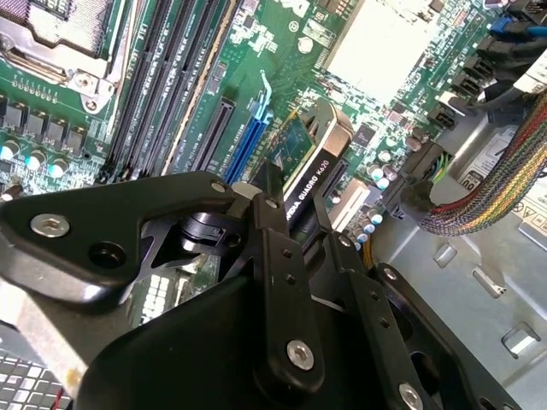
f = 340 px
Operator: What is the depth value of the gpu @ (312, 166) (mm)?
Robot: 135 mm.
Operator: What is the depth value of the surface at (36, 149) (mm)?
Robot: 197 mm.
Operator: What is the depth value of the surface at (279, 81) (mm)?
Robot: 194 mm.
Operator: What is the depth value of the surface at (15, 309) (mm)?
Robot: 62 mm.
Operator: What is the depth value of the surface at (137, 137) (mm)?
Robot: 198 mm.
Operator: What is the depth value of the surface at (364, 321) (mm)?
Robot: 82 mm.
